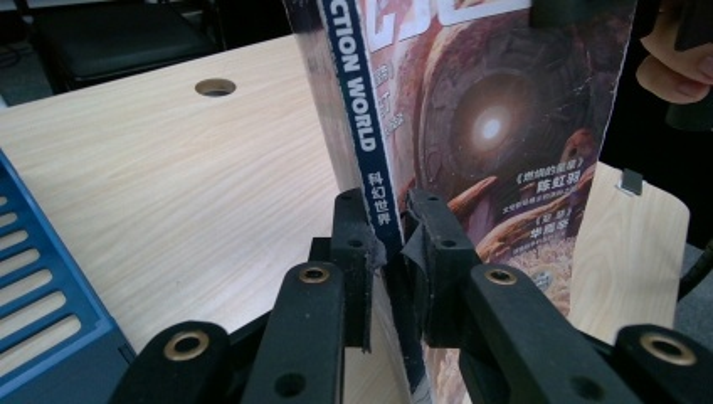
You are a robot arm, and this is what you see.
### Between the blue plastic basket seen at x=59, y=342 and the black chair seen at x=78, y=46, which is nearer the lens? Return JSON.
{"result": "blue plastic basket"}

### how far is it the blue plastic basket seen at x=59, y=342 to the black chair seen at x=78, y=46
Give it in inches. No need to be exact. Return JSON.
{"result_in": 40}

